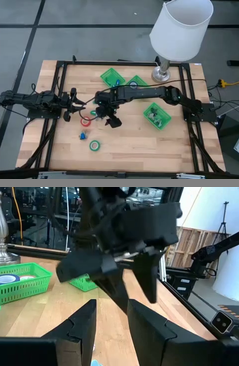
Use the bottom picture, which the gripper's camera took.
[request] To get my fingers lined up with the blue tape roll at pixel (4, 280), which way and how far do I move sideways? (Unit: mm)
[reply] Left by 244 millimeters
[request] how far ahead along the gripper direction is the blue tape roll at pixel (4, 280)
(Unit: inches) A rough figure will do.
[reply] 11 inches
